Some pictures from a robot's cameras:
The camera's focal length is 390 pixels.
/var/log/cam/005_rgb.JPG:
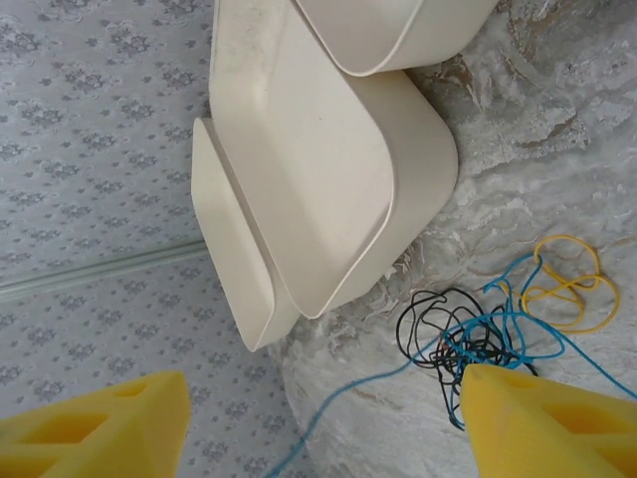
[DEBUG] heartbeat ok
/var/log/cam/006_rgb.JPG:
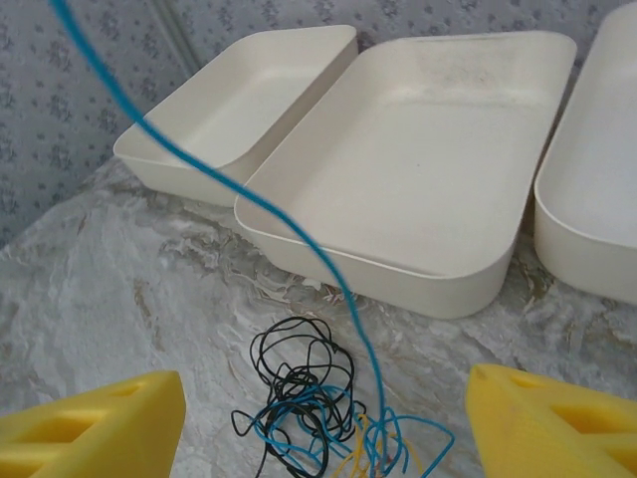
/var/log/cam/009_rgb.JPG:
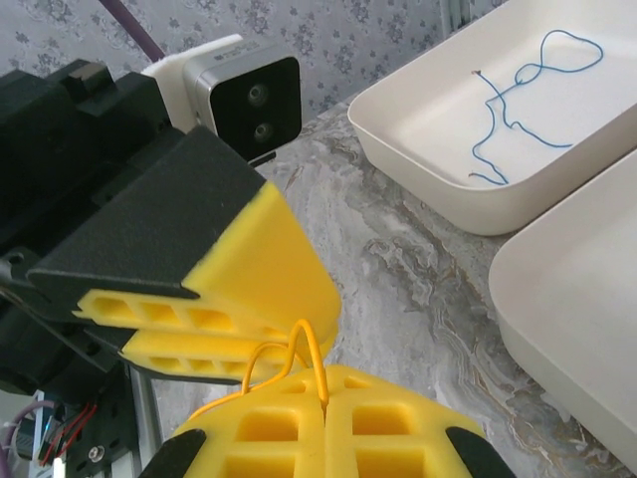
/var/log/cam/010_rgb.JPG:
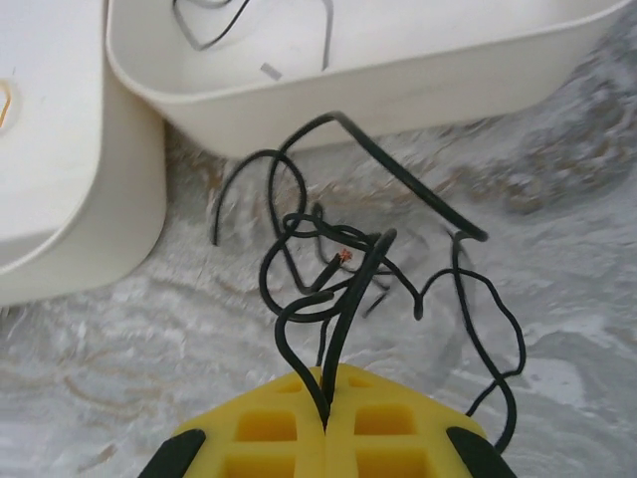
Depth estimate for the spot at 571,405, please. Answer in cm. 18 cm.
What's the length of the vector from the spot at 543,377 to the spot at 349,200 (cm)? 13 cm.
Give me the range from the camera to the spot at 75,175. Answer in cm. 26 cm.
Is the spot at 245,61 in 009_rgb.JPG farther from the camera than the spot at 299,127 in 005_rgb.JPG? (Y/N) N.
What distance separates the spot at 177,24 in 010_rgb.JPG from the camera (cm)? 26 cm.
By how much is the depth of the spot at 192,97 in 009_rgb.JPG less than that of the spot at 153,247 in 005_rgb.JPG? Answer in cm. 80 cm.
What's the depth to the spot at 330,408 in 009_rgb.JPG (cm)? 7 cm.
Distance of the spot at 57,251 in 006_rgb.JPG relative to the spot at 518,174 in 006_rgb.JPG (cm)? 61 cm.
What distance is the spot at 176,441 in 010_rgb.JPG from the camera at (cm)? 6 cm.
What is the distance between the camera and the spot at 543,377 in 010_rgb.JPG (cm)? 19 cm.
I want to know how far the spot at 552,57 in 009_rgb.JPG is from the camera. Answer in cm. 52 cm.
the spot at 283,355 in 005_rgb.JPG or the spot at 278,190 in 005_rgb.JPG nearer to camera The spot at 278,190 in 005_rgb.JPG.
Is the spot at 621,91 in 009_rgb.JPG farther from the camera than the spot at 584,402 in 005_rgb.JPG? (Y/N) Y.
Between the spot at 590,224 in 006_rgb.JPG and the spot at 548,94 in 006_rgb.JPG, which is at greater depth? The spot at 548,94 in 006_rgb.JPG.
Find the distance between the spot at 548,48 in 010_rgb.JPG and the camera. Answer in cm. 17 cm.
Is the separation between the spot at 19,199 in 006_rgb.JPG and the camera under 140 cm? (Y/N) Y.
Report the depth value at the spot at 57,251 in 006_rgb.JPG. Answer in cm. 55 cm.
